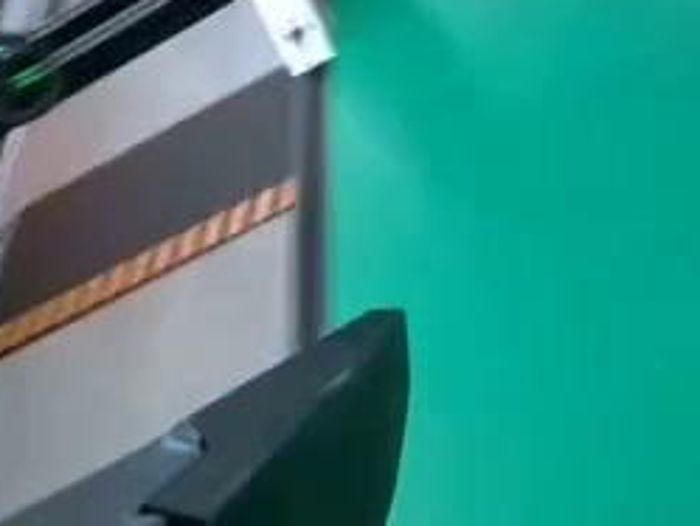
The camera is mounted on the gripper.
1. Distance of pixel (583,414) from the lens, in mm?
261
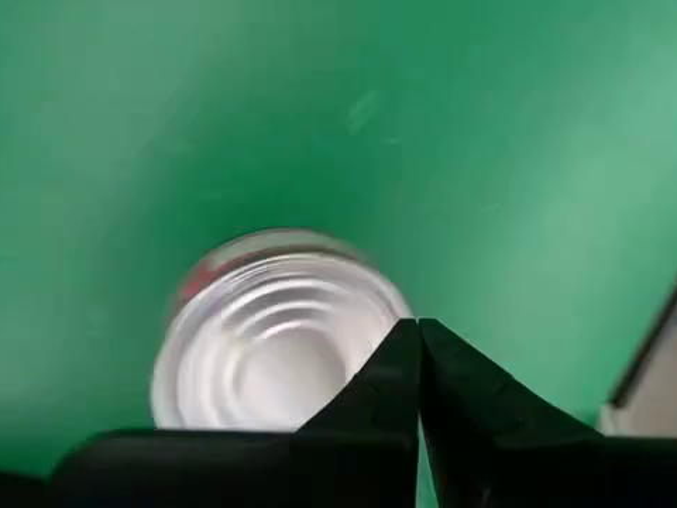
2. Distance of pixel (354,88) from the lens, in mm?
158
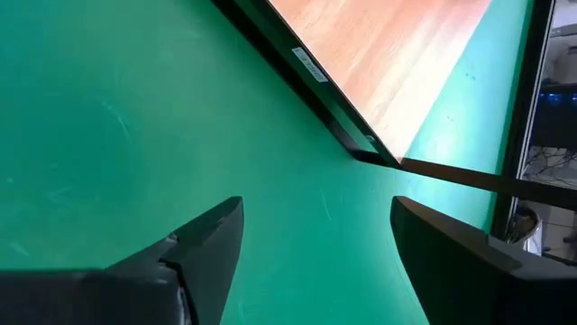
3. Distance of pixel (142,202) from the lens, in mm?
176
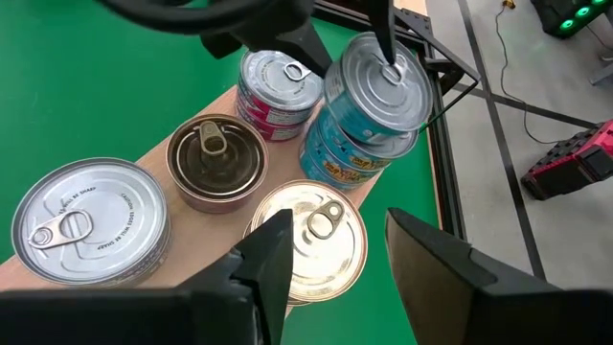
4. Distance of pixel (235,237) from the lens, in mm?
293
